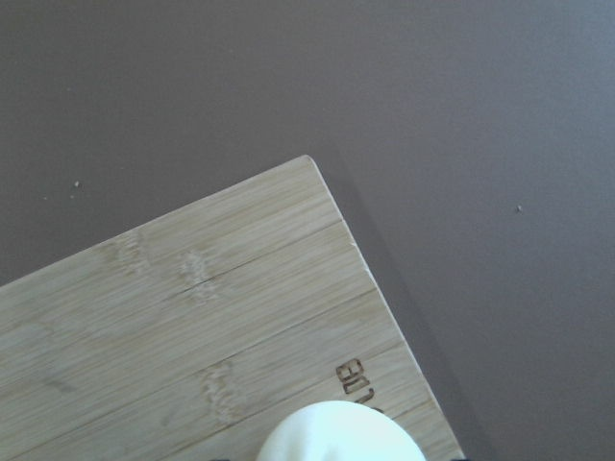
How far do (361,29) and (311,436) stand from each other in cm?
19.2

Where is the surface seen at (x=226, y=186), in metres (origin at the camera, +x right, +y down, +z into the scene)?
(-0.038, -0.021, 0.207)

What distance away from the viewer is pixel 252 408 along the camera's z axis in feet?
0.55

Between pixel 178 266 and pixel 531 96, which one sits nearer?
pixel 178 266

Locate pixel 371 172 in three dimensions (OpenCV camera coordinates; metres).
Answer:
(0.029, -0.028, 0.208)

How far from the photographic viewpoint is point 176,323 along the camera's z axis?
0.574 feet

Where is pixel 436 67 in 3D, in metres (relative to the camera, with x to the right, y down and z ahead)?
(0.064, -0.083, 0.223)

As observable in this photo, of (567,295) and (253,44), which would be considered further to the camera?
(253,44)

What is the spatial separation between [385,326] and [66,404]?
125mm

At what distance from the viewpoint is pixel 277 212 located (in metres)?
0.19

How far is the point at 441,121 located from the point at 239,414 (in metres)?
0.16

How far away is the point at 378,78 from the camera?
0.726 feet

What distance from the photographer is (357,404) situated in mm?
157

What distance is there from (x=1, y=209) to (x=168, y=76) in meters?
0.10

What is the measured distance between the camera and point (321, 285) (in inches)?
7.00

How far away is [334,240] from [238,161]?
0.06 metres

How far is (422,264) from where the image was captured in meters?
0.20

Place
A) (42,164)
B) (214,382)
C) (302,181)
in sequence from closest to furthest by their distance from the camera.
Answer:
(214,382)
(302,181)
(42,164)

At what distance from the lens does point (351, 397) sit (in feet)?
0.55

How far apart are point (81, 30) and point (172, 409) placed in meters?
0.20

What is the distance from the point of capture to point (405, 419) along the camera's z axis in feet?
0.54

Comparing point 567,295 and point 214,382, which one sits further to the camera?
point 567,295

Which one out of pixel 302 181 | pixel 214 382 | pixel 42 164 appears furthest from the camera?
pixel 42 164
